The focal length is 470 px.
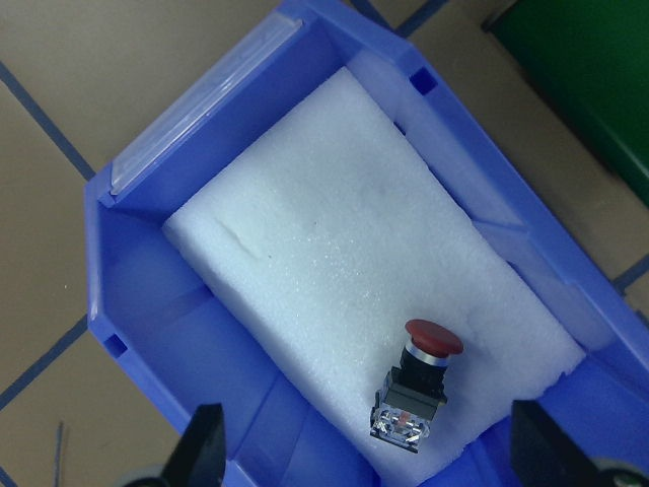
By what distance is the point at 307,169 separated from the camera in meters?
0.32

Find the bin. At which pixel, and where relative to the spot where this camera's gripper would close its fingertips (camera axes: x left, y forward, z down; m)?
(370, 450), offset (-0.018, 0.170, 0.087)

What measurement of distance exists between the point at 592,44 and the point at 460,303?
17.1 centimetres

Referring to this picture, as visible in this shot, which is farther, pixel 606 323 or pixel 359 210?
pixel 359 210

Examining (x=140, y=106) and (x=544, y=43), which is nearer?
(x=544, y=43)

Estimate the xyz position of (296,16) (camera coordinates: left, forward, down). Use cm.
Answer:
(1.8, 27.8, -13.5)

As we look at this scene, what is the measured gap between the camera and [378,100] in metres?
0.30

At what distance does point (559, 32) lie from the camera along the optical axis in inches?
10.16

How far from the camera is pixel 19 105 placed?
1.207 ft

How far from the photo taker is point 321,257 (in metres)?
0.32

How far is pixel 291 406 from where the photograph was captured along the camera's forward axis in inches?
12.42

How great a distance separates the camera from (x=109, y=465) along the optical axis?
0.39 metres

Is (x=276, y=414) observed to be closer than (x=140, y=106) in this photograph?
Yes

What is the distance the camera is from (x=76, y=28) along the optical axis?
357 mm

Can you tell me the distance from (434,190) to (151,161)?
18.3 centimetres

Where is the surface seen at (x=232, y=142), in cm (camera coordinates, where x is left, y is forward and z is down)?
(6.3, 31.6, -6.9)

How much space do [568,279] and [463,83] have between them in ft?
0.59

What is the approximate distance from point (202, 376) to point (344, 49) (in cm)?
20.4
